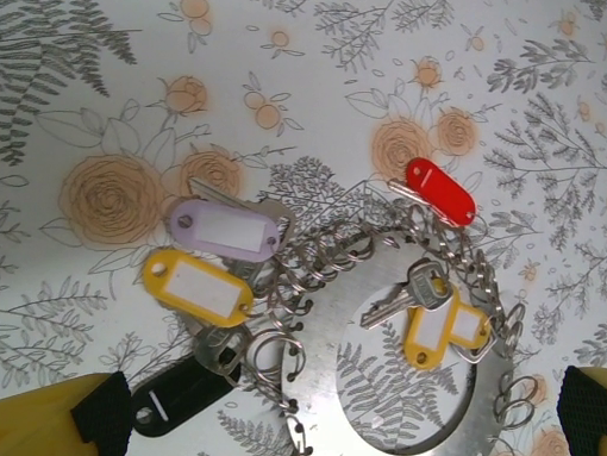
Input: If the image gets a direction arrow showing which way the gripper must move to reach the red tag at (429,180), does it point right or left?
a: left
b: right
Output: b
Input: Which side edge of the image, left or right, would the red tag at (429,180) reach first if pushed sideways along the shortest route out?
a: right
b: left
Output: a
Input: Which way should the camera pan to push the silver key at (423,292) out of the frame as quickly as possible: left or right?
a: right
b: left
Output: b
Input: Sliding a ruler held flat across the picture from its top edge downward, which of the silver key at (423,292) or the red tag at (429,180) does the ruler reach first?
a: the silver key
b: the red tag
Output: b
